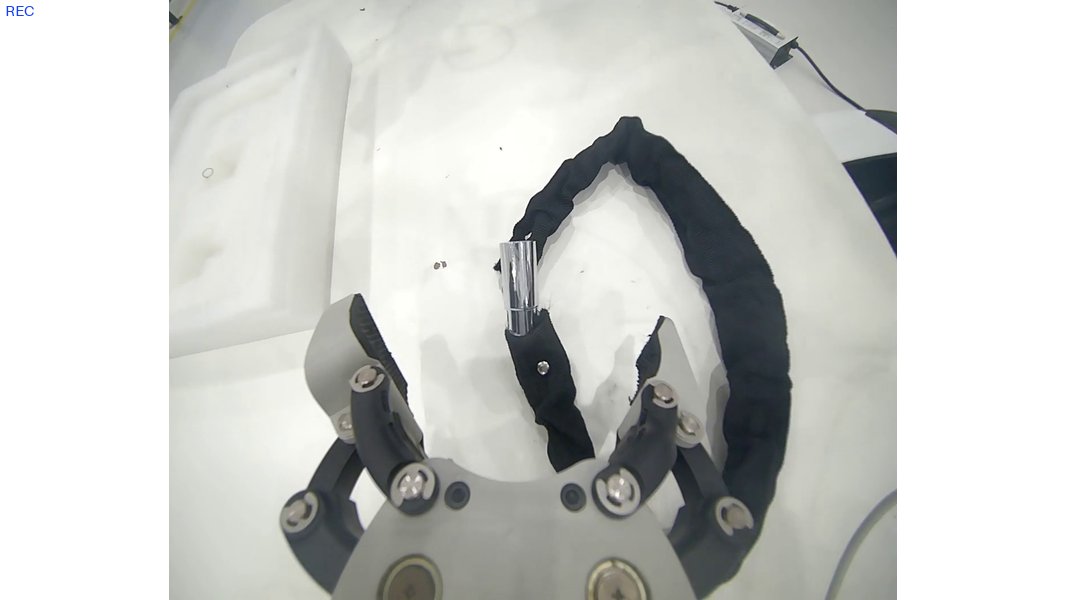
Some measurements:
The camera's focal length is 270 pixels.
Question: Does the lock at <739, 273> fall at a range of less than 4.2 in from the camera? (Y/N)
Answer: N.

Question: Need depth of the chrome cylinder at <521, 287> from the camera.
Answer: About 5.4 in.

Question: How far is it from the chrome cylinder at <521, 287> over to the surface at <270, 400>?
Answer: About 7.6 in.

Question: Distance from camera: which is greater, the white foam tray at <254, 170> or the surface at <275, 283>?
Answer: The white foam tray at <254, 170>.

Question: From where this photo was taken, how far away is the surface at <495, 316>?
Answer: About 6.7 in.

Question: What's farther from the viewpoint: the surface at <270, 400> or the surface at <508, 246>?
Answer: The surface at <270, 400>.

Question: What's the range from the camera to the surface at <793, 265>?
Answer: About 6.0 in.

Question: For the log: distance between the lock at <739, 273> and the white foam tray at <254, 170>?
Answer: About 13.5 in.

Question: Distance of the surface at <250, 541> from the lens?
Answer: About 6.0 in.

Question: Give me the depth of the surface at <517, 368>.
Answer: About 5.7 in.

